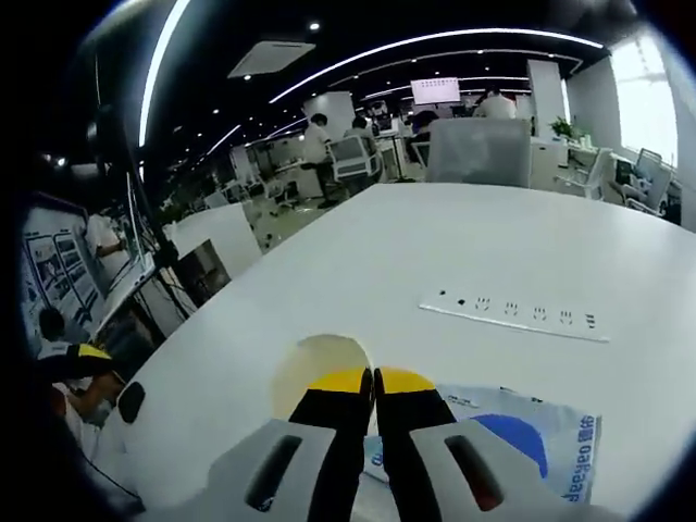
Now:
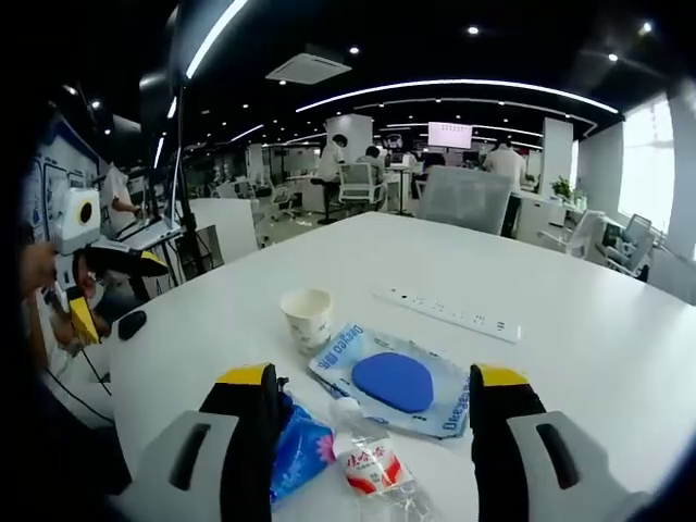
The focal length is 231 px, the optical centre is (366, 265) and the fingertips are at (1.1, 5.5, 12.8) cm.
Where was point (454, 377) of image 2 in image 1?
[567, 428]
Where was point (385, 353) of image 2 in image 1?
[473, 419]
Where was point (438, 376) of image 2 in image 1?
[549, 433]
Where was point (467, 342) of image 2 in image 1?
[561, 357]
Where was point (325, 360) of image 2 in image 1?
[380, 452]
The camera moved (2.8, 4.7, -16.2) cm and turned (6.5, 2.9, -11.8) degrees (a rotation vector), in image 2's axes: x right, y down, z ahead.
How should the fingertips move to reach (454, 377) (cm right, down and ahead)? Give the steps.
Match in image 1: (567, 428)
Lens distortion: too large to triangulate
Depth by eye ≈ 26.0 cm
Right of the camera ≈ 11.4 cm
Down from the camera ≈ 14.7 cm
Offset = (right, down, depth) − fingertips = (11.4, 14.7, 26.0) − (1.1, 5.5, 12.8) = (10.3, 9.2, 13.2) cm
If I closed now, would that point be between the fingertips? no
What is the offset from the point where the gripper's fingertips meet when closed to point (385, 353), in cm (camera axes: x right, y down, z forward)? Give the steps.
Match in image 1: (473, 419)
Lens distortion: too large to triangulate
Depth by eye ≈ 30.5 cm
Right of the camera ≈ 2.6 cm
Down from the camera ≈ 12.4 cm
Offset = (right, down, depth) − fingertips = (2.6, 12.4, 30.5) − (1.1, 5.5, 12.8) = (1.5, 6.9, 17.7) cm
If I closed now, would that point be between the fingertips? no
